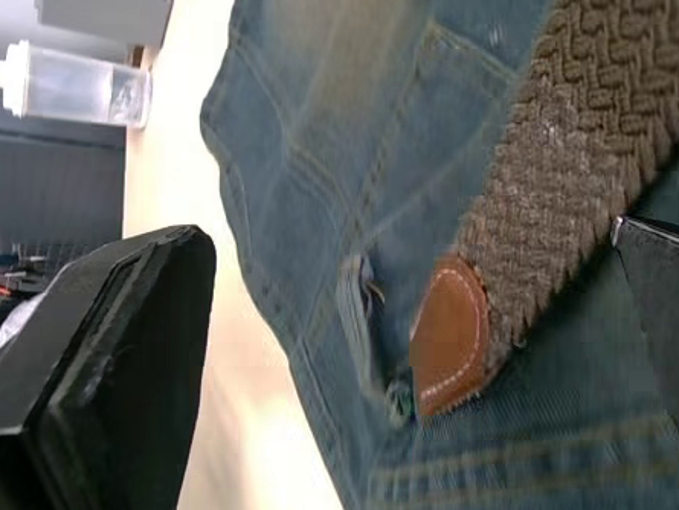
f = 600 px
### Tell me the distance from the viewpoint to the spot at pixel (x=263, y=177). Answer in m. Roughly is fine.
about 0.31 meters

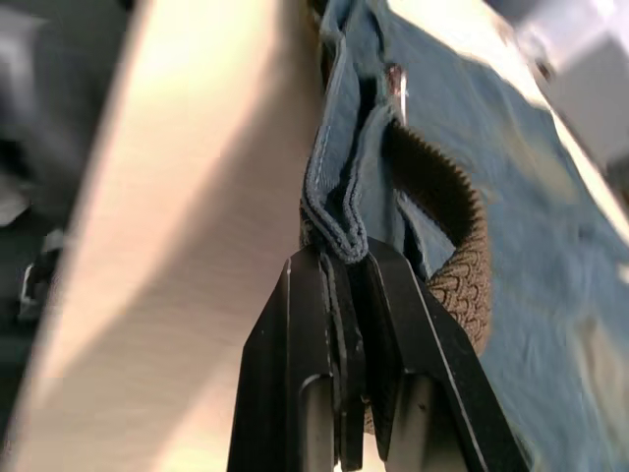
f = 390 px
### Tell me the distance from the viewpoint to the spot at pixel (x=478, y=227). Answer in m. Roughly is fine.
about 0.12 meters

